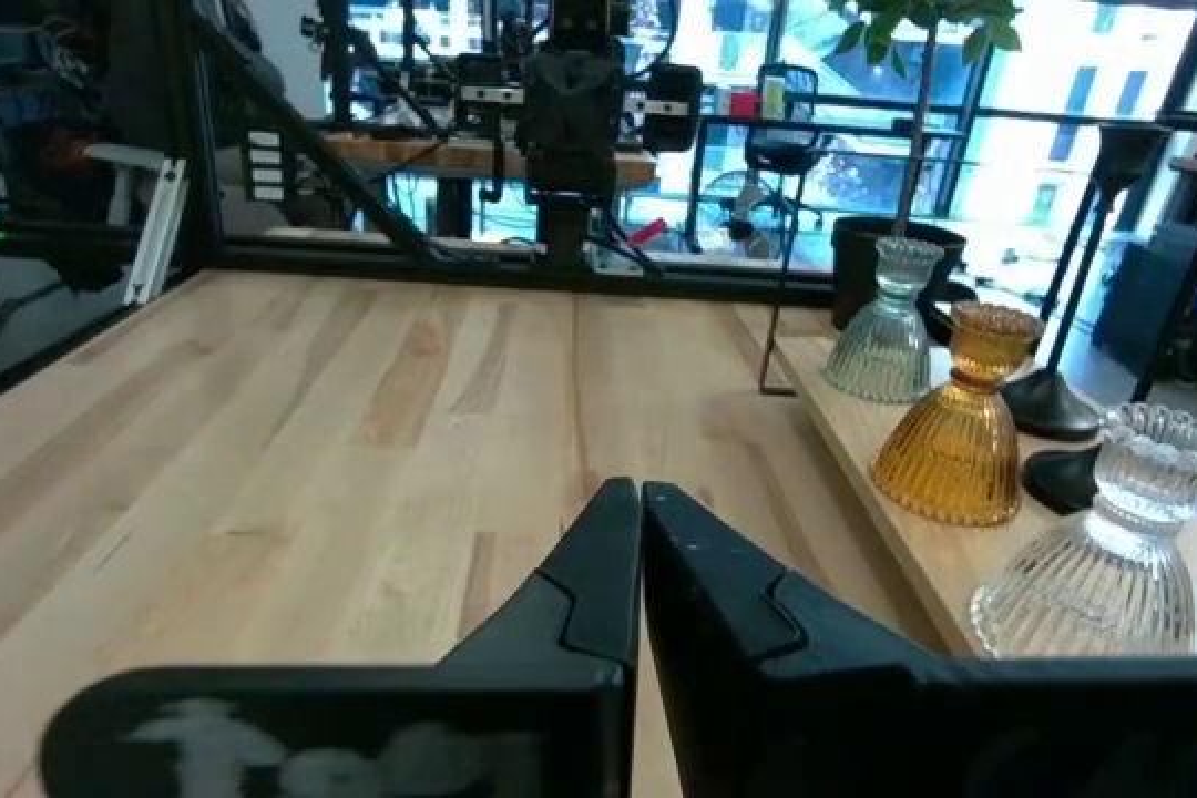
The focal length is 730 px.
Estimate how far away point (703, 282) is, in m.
0.77
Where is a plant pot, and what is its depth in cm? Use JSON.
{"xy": [858, 231], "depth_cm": 69.0}
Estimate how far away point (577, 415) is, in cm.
50.6
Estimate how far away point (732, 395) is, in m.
0.56
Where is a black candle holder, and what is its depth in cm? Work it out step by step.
Location: (1056, 417)
Edge pixels: (1044, 435), (1118, 125)
Span in the image = √((1118 − 1044)² + (435 − 125)²) = 319 px
Actual span ≈ 17.4 cm
Distance = focal length × actual span / span in the image = 730 × 17.4 / 319 = 39.8 cm
